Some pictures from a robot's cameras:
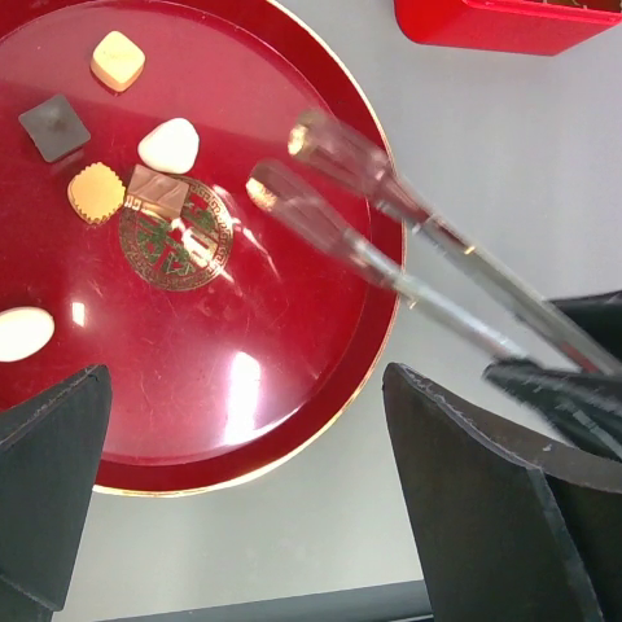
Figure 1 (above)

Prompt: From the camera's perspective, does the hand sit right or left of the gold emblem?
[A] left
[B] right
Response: B

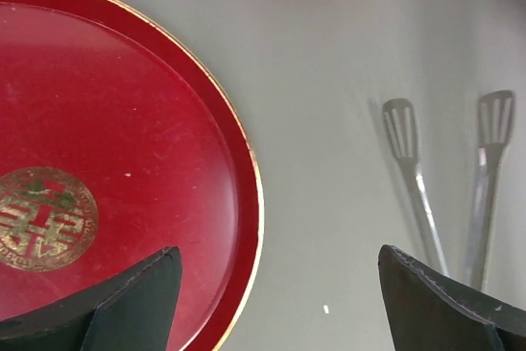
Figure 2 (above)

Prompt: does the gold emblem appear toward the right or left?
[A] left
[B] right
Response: A

